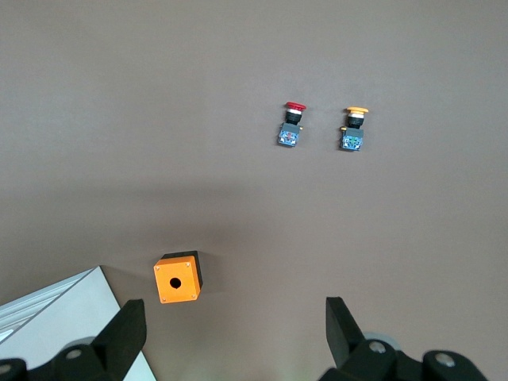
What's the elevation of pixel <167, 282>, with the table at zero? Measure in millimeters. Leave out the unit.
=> 64
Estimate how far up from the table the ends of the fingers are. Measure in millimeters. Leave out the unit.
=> 451
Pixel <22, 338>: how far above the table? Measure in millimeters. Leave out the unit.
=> 237
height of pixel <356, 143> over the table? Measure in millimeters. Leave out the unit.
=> 29
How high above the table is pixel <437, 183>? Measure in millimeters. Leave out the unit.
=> 0
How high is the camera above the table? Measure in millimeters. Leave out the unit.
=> 602
